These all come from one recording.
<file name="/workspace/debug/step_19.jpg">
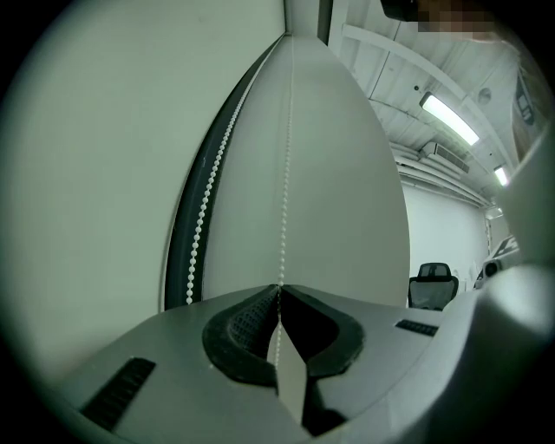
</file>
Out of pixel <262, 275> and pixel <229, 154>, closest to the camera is pixel <262, 275>.
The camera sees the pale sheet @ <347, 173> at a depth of 13.8 centimetres.
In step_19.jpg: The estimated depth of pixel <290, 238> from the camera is 12.9 centimetres.
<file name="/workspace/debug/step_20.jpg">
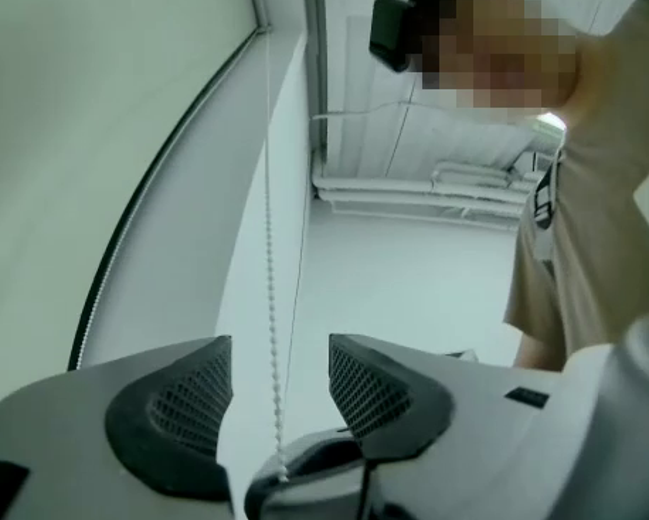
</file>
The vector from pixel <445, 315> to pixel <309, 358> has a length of 127.0 centimetres.
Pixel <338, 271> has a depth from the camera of 197.3 centimetres.
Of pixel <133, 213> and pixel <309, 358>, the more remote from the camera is pixel <309, 358>.
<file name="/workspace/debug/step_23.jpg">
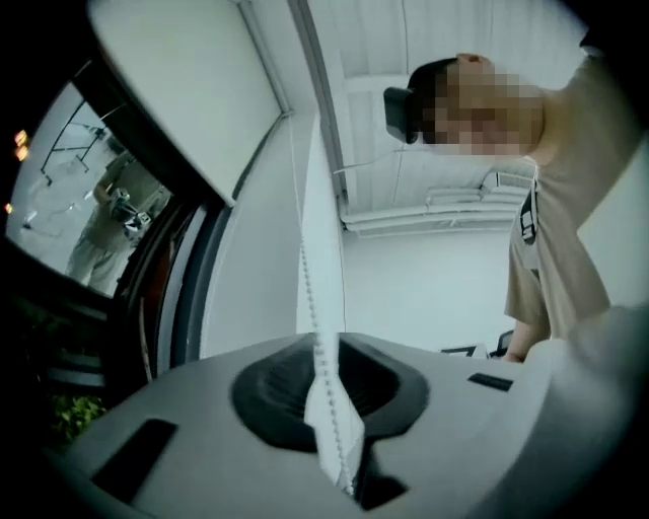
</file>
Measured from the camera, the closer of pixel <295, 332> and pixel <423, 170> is pixel <295, 332>.
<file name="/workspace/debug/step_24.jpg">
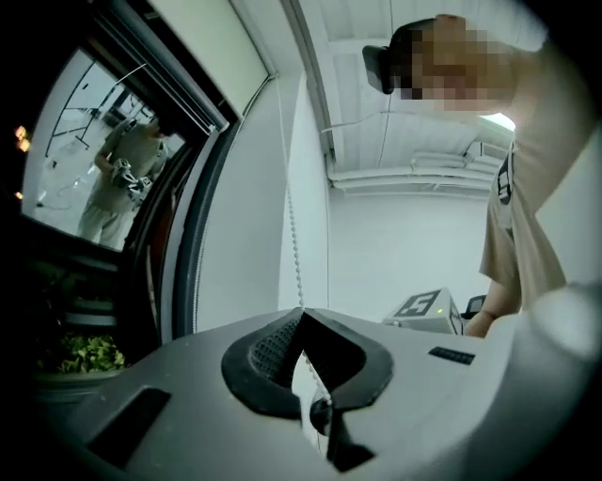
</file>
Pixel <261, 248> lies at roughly 28.2 centimetres from the camera.
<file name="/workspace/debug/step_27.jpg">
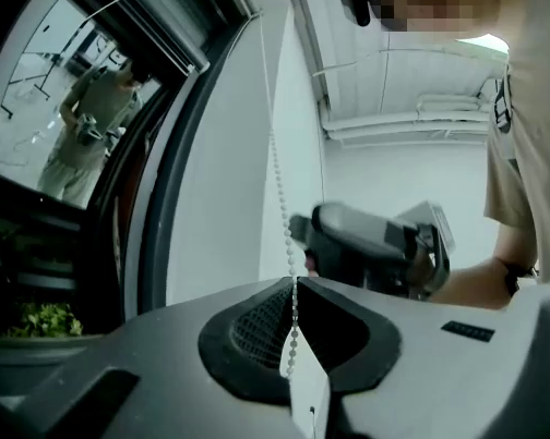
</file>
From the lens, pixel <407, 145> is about 157.2 centimetres away.
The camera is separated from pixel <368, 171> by 171.8 centimetres.
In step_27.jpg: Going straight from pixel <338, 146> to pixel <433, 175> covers 126.3 centimetres.
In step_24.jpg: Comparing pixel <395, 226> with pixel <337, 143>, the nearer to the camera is pixel <337, 143>.
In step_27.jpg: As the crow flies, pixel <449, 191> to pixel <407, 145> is 77.8 centimetres.
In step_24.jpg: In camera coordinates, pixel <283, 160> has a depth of 33.1 centimetres.
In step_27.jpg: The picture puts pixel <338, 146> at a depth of 190.6 centimetres.
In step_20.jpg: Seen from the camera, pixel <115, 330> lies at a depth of 21.4 centimetres.
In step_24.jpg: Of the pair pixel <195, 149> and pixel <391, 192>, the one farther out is pixel <391, 192>.
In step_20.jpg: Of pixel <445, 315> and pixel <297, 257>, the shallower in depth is pixel <297, 257>.
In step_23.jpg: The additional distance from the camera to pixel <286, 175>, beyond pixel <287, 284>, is 15.4 centimetres.
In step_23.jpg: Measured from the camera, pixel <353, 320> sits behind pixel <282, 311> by 144.4 centimetres.
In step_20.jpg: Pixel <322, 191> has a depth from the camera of 190.0 centimetres.
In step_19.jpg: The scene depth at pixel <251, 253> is 12.9 centimetres.
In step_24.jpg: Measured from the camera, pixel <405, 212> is 175.5 centimetres away.
